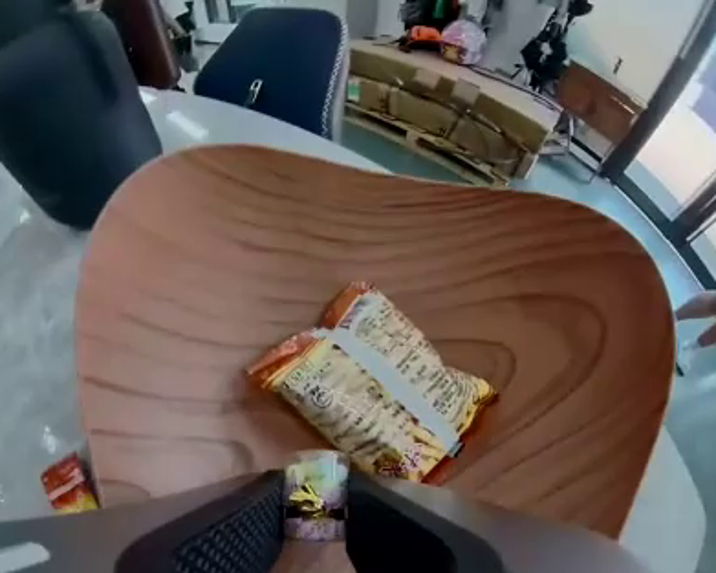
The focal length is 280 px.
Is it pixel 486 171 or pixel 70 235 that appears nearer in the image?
pixel 70 235

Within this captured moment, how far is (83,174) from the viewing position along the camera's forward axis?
15.1 centimetres

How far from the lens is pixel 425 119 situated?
4.786 feet

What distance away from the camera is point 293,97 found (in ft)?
1.505

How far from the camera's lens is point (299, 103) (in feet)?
1.479

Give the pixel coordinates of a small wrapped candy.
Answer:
(314, 489)

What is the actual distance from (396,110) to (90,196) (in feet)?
5.535

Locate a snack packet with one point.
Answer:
[374, 381]

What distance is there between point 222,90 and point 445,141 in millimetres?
1258

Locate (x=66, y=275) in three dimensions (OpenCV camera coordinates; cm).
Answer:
(-23.7, -2.1, 16.0)

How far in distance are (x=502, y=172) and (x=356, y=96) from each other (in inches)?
36.71

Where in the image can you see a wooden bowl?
(290, 282)

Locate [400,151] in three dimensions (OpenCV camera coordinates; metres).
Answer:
(0.252, -0.789, 1.594)

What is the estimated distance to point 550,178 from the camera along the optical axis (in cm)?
173.9

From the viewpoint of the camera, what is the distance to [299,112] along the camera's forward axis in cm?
45.4

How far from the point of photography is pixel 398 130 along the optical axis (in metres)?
1.595

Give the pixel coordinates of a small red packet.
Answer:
(66, 480)

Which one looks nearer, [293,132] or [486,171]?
[293,132]

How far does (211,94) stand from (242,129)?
427 mm

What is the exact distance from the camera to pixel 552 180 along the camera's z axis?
5.680ft
